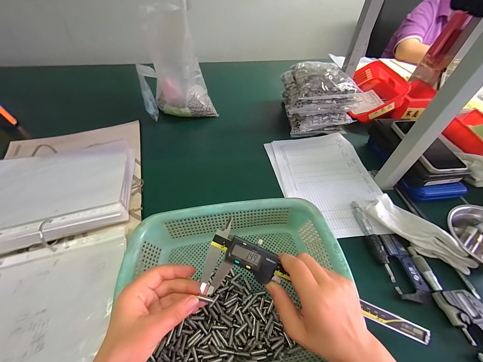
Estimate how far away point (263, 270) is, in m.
0.23
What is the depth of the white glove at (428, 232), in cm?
36.6
